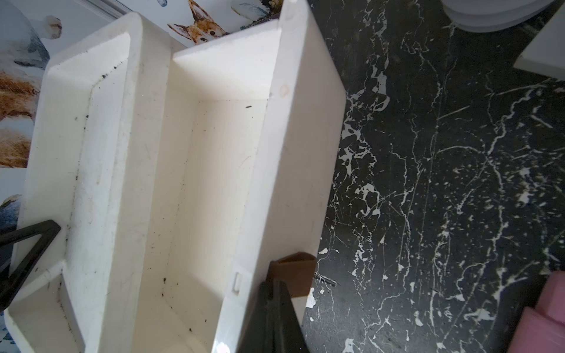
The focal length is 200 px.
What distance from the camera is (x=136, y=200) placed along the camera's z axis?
13.2cm

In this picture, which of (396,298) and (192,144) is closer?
(192,144)

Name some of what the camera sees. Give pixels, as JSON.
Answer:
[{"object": "drawer", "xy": [207, 183]}]

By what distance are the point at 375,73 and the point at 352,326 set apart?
320 mm

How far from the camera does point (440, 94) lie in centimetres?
22.8

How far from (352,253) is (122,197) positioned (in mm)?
263

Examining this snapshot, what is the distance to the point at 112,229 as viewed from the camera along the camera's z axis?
12.5cm

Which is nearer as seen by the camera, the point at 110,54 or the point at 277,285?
the point at 277,285

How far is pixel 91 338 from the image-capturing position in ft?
0.421

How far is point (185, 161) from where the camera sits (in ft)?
0.677

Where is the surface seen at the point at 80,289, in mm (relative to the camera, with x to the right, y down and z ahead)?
(-179, 96, 182)

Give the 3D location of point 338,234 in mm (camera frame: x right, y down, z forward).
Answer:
(92, 75, 284)

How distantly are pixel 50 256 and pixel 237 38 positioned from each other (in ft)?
0.957

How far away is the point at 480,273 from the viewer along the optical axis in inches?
7.65

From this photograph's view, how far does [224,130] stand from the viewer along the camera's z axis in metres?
0.182

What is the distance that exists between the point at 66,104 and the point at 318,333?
42.0 centimetres

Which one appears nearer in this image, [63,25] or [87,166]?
[87,166]

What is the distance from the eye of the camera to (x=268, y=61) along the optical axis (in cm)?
12.1
